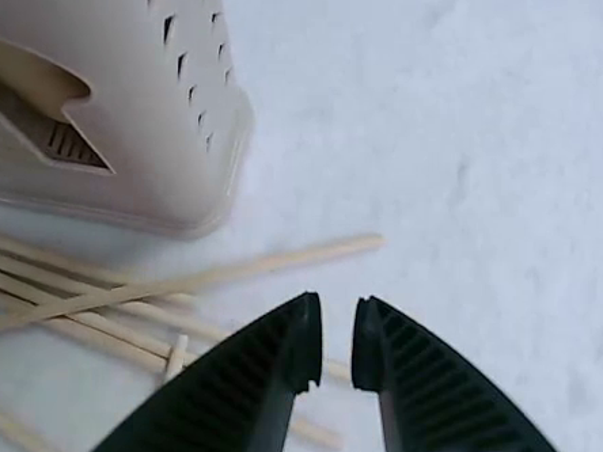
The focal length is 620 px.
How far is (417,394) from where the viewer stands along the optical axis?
10.2 cm

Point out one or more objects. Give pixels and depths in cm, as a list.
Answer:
- basket [121,75]: 14.6 cm

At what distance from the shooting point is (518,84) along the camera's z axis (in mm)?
281

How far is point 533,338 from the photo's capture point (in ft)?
0.800

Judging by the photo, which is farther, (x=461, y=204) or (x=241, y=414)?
(x=461, y=204)

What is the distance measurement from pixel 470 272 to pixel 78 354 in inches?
6.30

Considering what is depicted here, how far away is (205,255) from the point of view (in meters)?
0.258

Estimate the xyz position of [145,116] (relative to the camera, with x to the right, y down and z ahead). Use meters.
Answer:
(-0.041, -0.029, 0.167)

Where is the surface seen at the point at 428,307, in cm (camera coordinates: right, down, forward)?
(5.2, 3.3, 24.9)

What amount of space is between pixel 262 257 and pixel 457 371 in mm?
156

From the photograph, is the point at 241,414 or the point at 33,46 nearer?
the point at 241,414

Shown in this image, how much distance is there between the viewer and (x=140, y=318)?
9.84 inches

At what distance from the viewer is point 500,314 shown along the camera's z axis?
247 millimetres

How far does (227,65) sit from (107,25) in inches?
3.77

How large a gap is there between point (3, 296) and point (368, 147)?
162 millimetres

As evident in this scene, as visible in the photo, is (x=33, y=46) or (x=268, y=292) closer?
(x=33, y=46)

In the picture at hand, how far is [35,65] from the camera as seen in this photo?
0.150 meters

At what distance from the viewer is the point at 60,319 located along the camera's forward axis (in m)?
0.248
